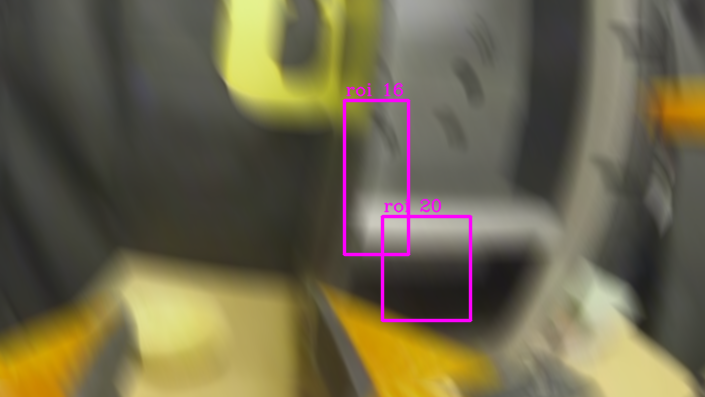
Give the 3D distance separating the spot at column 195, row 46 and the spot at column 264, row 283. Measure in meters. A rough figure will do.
approximately 0.63 m

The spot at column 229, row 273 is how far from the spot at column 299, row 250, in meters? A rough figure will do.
approximately 0.18 m

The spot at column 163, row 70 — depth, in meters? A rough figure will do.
approximately 0.78 m

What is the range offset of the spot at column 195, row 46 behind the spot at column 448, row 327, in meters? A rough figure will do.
approximately 0.11 m

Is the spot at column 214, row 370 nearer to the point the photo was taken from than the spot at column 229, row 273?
yes

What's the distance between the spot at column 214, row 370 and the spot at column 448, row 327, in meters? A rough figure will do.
approximately 0.38 m

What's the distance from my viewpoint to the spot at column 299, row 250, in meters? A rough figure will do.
approximately 0.98 m

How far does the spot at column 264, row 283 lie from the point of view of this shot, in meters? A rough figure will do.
approximately 1.00 m

